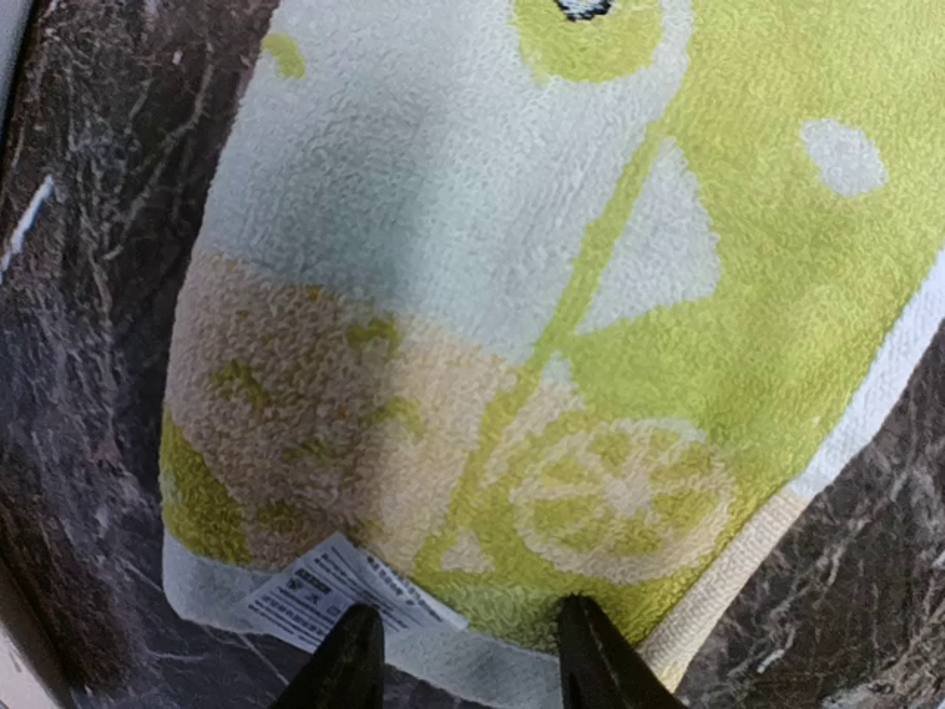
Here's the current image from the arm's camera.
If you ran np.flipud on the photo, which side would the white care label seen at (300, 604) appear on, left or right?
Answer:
left
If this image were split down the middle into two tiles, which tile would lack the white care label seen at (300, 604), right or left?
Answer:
right
